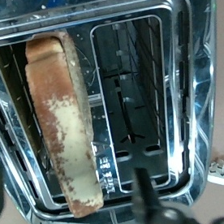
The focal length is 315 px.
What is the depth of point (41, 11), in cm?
15.1
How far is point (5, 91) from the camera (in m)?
0.176
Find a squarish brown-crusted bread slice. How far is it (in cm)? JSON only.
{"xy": [63, 119], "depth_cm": 14.6}
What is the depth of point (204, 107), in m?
0.196
